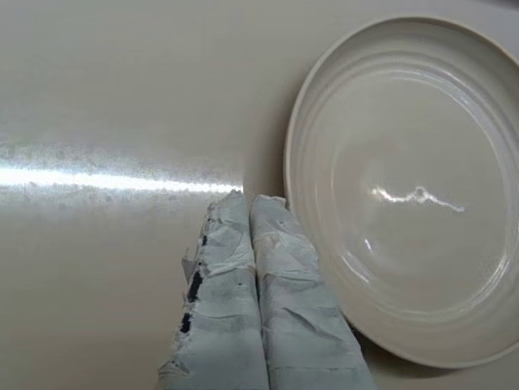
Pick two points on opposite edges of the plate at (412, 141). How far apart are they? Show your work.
True span ~ 19.7 cm
Opposite edges: (357, 30), (514, 348)
Apparent span = sqrt((514 - 357)**2 + (348 - 30)**2) = 355 px
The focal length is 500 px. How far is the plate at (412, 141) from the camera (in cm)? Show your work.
Depth = focal length * true span / apparent span = 500 * 19.7 / 355 = 27.7 cm
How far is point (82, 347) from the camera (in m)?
0.23
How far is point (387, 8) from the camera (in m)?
0.30
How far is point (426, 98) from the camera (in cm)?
30.4
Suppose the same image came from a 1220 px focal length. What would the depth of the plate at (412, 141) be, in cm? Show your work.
Depth = focal length * true span / apparent span = 1220 * 19.7 / 355 = 67.7 cm
